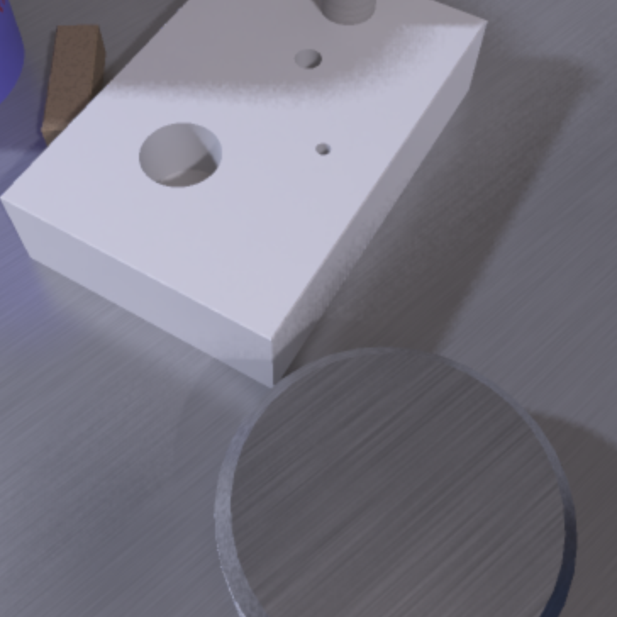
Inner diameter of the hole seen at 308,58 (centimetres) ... 1 centimeter
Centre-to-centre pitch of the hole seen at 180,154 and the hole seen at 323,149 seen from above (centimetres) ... 4 centimeters
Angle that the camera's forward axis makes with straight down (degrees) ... 30 deg
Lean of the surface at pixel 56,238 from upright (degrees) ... 0 deg
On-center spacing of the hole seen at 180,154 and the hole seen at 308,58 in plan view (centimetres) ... 6 centimeters
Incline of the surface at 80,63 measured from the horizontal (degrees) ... 0 deg
